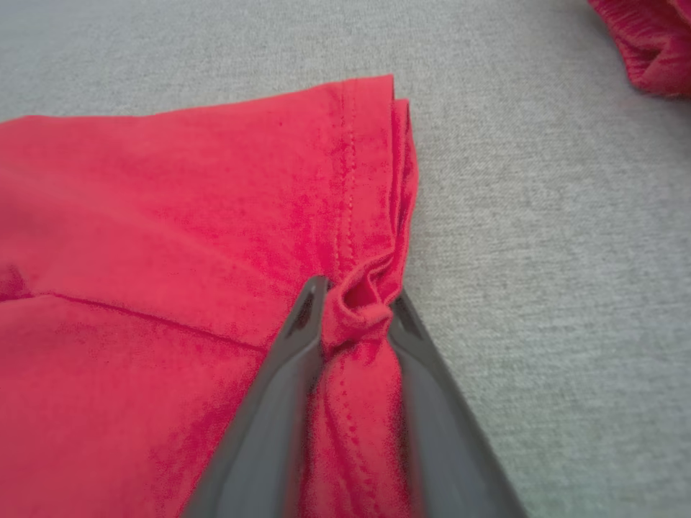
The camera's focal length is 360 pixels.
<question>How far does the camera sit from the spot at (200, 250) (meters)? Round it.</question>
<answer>0.10 meters</answer>
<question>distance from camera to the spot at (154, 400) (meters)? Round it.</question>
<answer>0.09 meters</answer>
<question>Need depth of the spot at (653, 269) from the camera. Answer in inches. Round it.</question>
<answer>4 inches</answer>
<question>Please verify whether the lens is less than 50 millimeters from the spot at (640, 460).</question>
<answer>No</answer>
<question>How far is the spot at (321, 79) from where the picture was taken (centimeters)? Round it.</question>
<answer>15 centimeters</answer>
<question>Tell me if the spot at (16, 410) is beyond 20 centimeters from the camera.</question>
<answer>No</answer>
